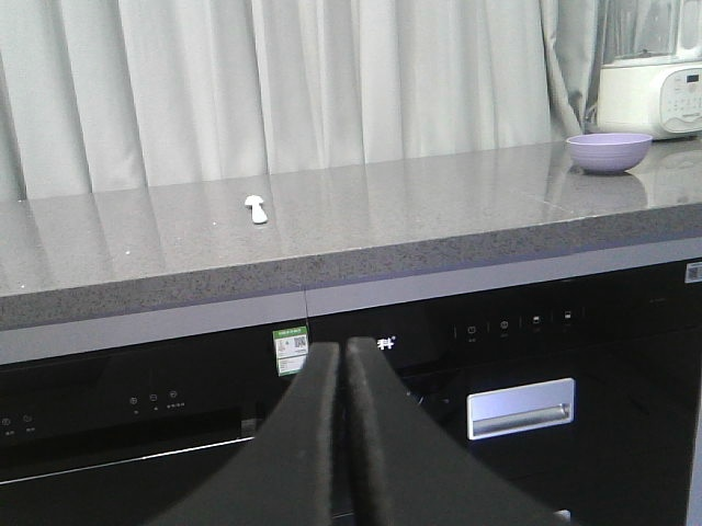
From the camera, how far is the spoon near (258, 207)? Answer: 89.6 centimetres
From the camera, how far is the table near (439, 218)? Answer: 76.8 centimetres
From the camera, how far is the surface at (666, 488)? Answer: 88.6 centimetres
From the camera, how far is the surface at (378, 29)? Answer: 121.1 centimetres
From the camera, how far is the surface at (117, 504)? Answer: 71.2 centimetres
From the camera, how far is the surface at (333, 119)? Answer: 125.6 centimetres
